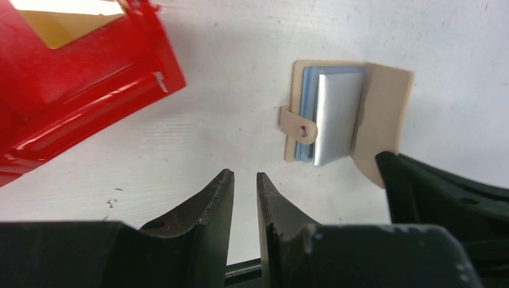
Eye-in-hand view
Prompt: Which side of the red tray at pixel <73, 87> would you tap to send it away from the middle of the picture, left or right?
Response: right

Prompt: Using clock directions with 12 straight ahead, is the gold credit card at pixel <62, 20> nearer 9 o'clock or 3 o'clock for someone in front of the camera facing it?
Response: 3 o'clock

Prompt: Which half of the picture (right or left) would you mask so that the gold credit card at pixel <62, 20> stays visible?
Response: right

